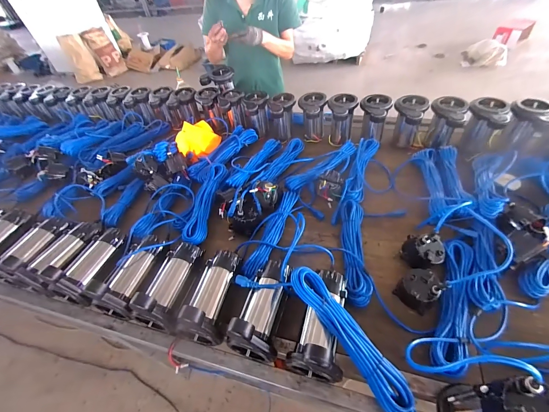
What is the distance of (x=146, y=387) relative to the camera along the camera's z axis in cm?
135.0

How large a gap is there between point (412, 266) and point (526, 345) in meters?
0.272

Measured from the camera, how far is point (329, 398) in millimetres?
582

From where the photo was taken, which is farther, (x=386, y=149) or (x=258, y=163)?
(x=386, y=149)

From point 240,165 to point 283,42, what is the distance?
69.3 centimetres

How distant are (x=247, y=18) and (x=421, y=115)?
2.970 ft

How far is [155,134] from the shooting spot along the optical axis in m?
1.340

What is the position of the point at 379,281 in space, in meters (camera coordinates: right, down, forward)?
(0.297, 0.214, 0.753)

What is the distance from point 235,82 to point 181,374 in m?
1.550

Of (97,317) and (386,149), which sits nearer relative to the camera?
(97,317)

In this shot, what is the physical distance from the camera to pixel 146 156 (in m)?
1.058

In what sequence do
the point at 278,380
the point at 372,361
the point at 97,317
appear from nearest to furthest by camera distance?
the point at 372,361, the point at 278,380, the point at 97,317

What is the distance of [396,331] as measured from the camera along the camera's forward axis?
2.169 feet

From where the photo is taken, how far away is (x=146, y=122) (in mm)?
1391

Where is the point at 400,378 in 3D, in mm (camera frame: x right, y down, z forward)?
(260, 355, 547)

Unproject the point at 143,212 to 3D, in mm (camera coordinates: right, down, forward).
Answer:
(-507, 24, 1030)

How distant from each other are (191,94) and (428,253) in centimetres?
118.1

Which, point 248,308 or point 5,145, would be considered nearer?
point 248,308

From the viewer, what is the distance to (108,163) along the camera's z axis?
1.152 m

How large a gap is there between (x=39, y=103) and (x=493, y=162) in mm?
2145

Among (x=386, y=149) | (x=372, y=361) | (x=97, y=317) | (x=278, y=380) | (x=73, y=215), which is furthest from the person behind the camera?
(x=386, y=149)

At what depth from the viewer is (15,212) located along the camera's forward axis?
0.990 meters

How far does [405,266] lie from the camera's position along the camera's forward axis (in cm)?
75.4
